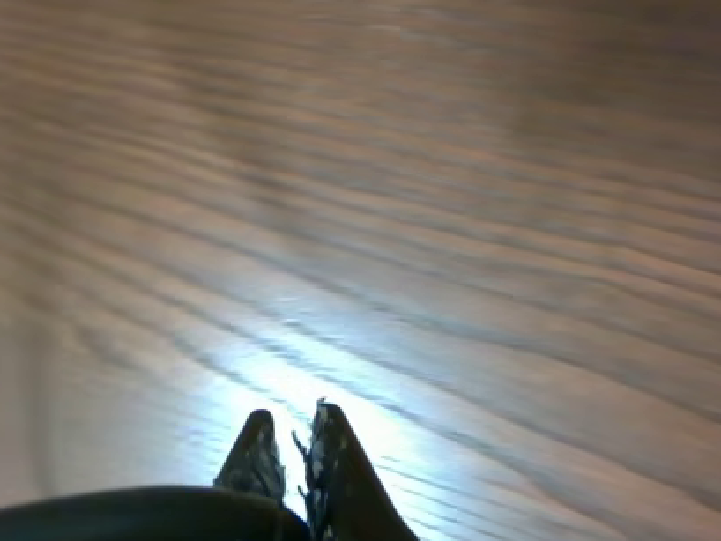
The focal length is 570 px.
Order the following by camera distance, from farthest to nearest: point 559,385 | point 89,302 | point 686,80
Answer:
1. point 89,302
2. point 559,385
3. point 686,80

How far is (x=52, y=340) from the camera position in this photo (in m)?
0.23

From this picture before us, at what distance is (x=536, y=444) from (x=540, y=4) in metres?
0.14

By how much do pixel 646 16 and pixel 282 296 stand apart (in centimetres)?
13.8

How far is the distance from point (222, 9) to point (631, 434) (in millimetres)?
191

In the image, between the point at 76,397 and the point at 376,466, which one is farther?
the point at 76,397

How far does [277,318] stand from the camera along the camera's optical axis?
0.21 m

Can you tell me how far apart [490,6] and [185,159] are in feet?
0.37

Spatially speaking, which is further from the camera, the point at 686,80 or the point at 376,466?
the point at 376,466

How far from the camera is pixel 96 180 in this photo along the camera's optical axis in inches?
8.29

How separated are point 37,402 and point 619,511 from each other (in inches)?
8.98

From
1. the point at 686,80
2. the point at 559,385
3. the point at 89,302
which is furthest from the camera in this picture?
the point at 89,302

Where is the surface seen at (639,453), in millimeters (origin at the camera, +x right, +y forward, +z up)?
(85, 191, -57)

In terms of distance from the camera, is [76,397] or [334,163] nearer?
[334,163]

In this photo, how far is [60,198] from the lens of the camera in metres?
0.21

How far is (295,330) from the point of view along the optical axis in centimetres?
20.6

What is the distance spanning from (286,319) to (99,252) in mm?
81

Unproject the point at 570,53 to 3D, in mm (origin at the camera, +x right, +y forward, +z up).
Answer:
(60, 174, 63)

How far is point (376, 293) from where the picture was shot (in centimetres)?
19.8

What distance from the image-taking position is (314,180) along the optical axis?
19.5 centimetres

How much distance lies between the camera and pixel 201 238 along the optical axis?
0.677ft

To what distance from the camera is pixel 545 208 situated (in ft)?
0.60

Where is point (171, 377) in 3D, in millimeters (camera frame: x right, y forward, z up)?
(-75, 219, -43)
